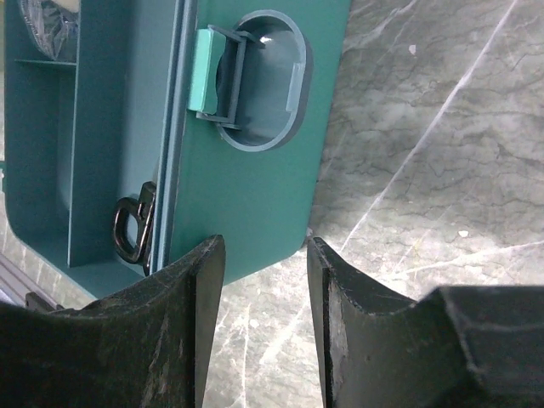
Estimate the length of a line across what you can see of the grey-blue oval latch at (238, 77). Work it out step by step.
Actual size ≈ 4.1 cm
Opposite edges: (193, 72), (309, 86)
Size in the image = √((309 - 193)² + (86 - 72)²) = 117 px
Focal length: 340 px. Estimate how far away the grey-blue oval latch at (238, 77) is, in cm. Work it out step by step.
Distance = focal length × actual size / size in the image = 340 × 4.1 / 117 = 11.9 cm
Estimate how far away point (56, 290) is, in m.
0.478
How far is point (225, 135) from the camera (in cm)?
13.2
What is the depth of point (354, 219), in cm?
21.7
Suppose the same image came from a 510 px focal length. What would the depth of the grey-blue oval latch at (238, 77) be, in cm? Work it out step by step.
Distance = focal length × actual size / size in the image = 510 × 4.1 / 117 = 17.9 cm
